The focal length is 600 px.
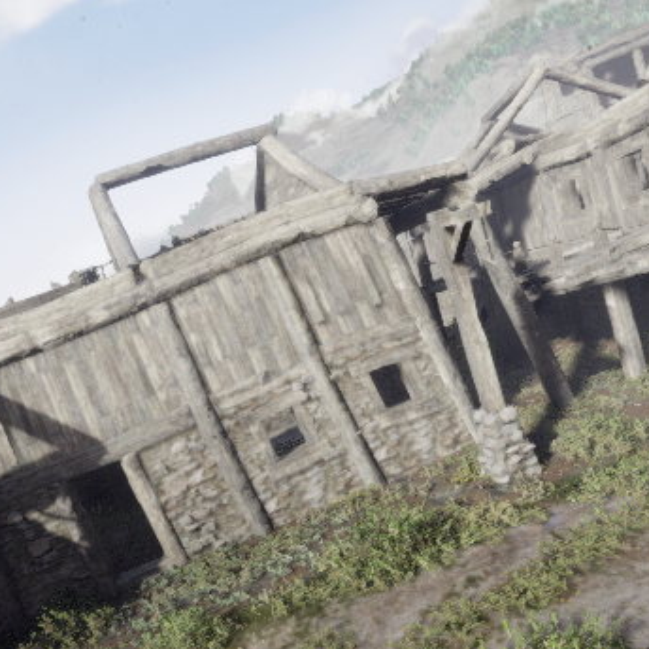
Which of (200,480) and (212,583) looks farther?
(200,480)

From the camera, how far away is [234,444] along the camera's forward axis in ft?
38.2

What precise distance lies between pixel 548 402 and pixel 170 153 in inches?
442

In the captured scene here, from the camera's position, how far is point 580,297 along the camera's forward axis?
19.2 meters

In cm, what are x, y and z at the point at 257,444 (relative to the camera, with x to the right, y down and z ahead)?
(-136, 240, 1175)

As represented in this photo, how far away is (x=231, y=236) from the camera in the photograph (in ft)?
39.5

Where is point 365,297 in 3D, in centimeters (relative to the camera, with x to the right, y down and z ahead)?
(72, -49, 1271)

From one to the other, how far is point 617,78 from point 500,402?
34157 mm

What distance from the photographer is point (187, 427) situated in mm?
11362

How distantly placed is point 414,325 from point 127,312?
5.79 meters

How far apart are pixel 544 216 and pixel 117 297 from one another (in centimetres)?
1342

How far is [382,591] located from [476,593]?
49.5 inches

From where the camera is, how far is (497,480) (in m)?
11.0

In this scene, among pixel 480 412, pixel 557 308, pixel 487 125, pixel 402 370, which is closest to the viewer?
pixel 480 412

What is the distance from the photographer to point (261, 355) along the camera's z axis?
12.0m

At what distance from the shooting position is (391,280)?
12.9 metres

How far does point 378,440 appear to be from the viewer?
41.0 ft

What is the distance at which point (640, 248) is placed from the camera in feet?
47.1

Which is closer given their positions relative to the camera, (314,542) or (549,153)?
(314,542)

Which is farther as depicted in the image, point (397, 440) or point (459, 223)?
point (397, 440)

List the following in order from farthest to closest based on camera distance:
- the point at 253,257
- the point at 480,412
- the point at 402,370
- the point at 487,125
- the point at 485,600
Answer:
the point at 487,125 → the point at 402,370 → the point at 253,257 → the point at 480,412 → the point at 485,600

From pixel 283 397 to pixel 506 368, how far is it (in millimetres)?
8611

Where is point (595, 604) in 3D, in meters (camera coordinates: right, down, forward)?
(2.95, 3.15, 7.04)
